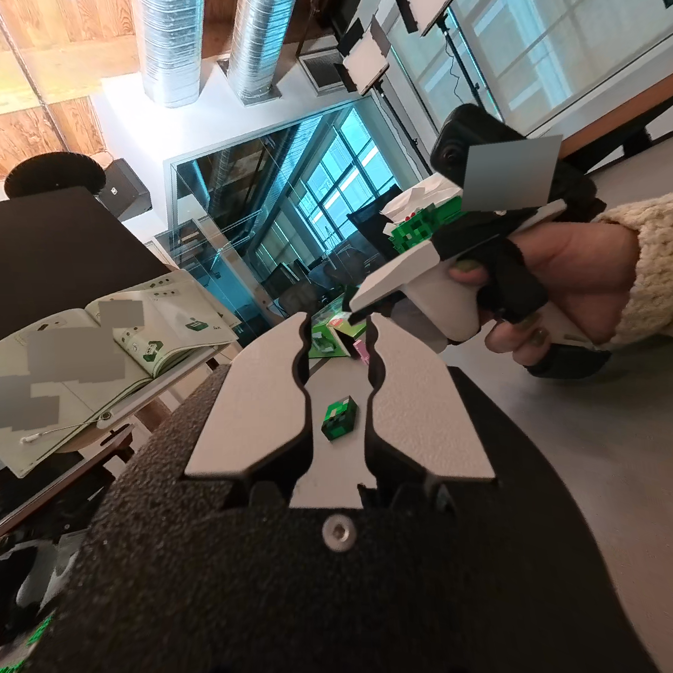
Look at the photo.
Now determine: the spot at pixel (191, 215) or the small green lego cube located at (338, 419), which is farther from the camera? Of the spot at pixel (191, 215) and the small green lego cube located at (338, 419), the one with the larger depth is the spot at pixel (191, 215).
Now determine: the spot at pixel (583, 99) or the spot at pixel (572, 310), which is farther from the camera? Of the spot at pixel (583, 99) and the spot at pixel (572, 310), the one with the larger depth is the spot at pixel (583, 99).
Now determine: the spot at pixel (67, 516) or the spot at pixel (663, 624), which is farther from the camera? Of the spot at pixel (67, 516) and the spot at pixel (663, 624), the one with the larger depth is the spot at pixel (67, 516).
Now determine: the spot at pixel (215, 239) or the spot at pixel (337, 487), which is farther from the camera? Of the spot at pixel (215, 239) and the spot at pixel (337, 487), the one with the larger depth is the spot at pixel (215, 239).
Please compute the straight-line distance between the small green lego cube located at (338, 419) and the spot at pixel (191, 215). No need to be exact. The distance from the small green lego cube located at (338, 419) to the spot at pixel (191, 215) is 3884 mm.
